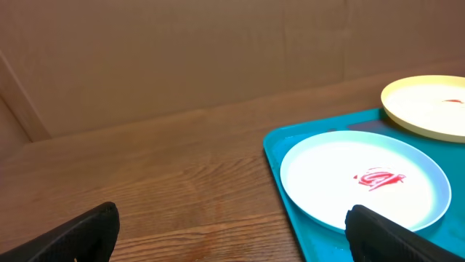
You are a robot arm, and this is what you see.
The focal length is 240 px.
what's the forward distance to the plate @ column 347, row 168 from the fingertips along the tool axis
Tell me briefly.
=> Estimated 20.0 cm.
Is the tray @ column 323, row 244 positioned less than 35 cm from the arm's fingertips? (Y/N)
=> Y
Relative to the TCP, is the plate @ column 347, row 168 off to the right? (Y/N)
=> Y
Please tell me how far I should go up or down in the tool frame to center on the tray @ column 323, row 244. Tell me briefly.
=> Move 14.0 cm down.
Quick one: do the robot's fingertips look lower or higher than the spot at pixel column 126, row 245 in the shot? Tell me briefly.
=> In the shot, the robot's fingertips appear higher than the spot at pixel column 126, row 245.
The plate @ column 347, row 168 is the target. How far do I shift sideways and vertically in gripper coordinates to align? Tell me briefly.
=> Go 15.8 cm right and 11.7 cm down.
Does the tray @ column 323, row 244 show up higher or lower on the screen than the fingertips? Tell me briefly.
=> The tray @ column 323, row 244 is lower in the photo.
